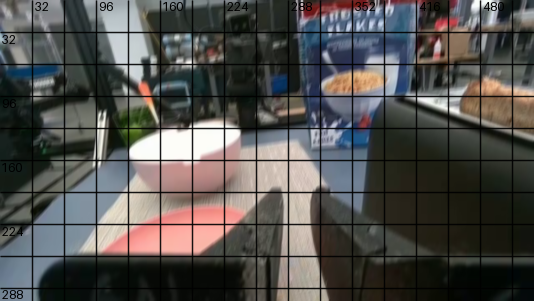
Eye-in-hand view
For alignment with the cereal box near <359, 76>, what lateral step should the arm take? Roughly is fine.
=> Right 149 millimetres.
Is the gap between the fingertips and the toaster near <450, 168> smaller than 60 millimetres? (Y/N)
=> N.
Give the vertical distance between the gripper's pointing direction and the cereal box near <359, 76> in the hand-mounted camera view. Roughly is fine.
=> Up 15 millimetres.
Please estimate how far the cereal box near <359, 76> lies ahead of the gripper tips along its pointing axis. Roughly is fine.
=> Roughly 395 millimetres.
